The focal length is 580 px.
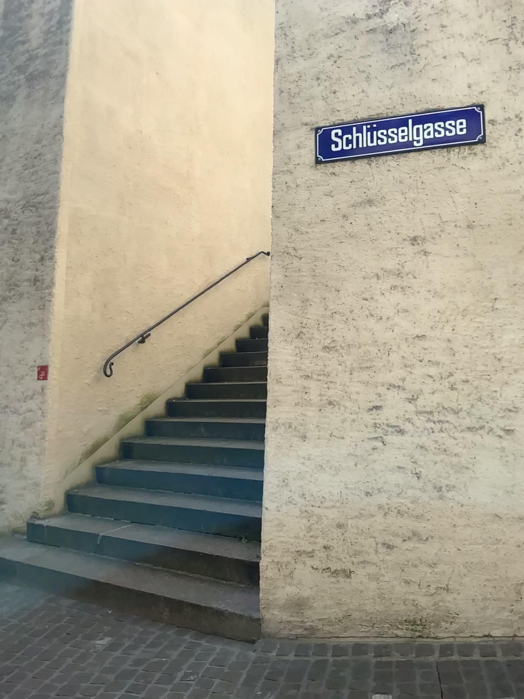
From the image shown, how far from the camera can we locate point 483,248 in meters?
2.99

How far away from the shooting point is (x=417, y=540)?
2936 millimetres

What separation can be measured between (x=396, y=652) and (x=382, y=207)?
225 centimetres

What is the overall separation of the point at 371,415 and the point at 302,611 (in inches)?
43.0

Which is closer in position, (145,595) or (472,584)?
(472,584)

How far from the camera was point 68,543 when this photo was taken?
14.3ft

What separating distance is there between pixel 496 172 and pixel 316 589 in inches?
93.0

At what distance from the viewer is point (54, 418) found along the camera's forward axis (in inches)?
193

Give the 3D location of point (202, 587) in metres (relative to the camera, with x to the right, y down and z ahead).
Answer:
(-0.37, 1.44, 3.51)

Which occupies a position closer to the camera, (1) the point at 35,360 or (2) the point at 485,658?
(2) the point at 485,658

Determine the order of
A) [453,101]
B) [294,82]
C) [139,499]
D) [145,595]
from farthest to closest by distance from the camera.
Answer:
[139,499] → [145,595] → [294,82] → [453,101]

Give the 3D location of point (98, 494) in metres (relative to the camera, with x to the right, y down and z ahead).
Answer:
(-1.36, 1.21, 4.81)

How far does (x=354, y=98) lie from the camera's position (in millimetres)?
3270

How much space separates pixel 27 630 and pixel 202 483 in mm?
1685

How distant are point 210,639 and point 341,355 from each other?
1.70 meters

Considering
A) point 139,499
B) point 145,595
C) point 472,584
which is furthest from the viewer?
point 139,499

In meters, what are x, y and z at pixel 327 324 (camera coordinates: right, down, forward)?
(0.35, -0.12, 3.18)

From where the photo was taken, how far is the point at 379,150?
126 inches

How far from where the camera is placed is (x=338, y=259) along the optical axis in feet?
10.5

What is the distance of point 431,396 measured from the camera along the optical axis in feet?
9.82

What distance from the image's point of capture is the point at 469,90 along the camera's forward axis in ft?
10.2

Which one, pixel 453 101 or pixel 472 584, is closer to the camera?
pixel 472 584

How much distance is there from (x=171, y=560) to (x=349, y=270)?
7.42ft
